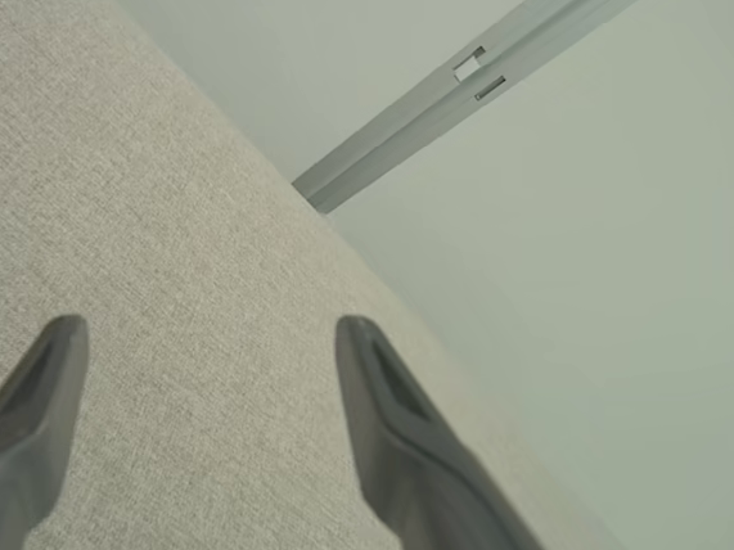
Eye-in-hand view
Query: Which one is closer up, point (166, 111) or point (347, 363)?
A: point (166, 111)
B: point (347, 363)
Result: B: point (347, 363)
Query: Which one is deeper in the image, point (325, 521) or point (687, 483)?
A: point (687, 483)
B: point (325, 521)
Result: A: point (687, 483)
Query: Estimate the distance between the camera and point (274, 113).
A: 141.0 cm
B: 39.2 cm
C: 74.4 cm
D: 20.7 cm
Result: C: 74.4 cm
Query: How far from the camera would you say point (202, 321) is?
A: 36.7 cm
B: 25.9 cm
Result: B: 25.9 cm
Query: What's the distance to point (621, 89) from the camera position?
A: 43.3 cm
B: 24.5 cm
C: 13.9 cm
D: 76.5 cm
Result: D: 76.5 cm
